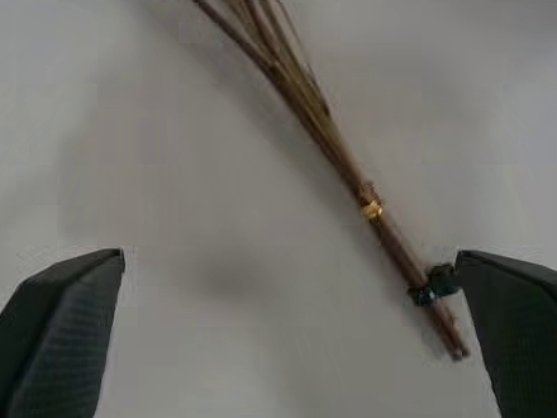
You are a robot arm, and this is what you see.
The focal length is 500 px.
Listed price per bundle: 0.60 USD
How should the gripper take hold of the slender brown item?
It should close gently around the bundled section, as the thin pieces may snap under excessive force.

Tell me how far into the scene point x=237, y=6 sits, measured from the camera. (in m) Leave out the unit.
0.157

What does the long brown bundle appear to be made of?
Thin twigs or dried stems

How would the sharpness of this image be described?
Soft and somewhat blurry

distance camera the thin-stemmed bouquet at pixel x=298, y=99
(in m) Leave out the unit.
0.152

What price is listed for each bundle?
The listed price is 0.60 USD per bundle.

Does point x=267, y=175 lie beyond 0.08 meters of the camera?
yes

